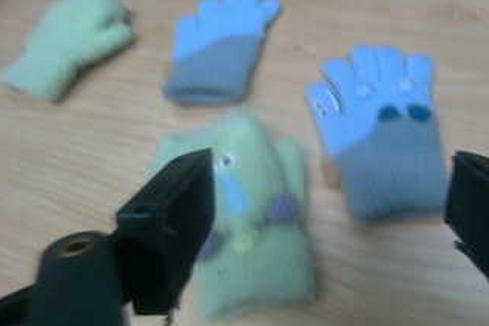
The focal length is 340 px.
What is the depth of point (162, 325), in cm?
16.6
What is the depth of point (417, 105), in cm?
20.3
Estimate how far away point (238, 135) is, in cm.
19.1
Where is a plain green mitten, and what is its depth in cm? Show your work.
Pixel: (67, 44)
Endpoints: (11, 85), (120, 1)
Apparent size = sqrt((120 - 11)**2 + (85 - 1)**2) = 138 px
Actual size ~ 10.8 cm
Depth = focal length * actual size / apparent size = 340 * 10.8 / 138 = 26.6 cm
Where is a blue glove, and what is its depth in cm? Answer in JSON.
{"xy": [221, 44], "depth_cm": 25.5}
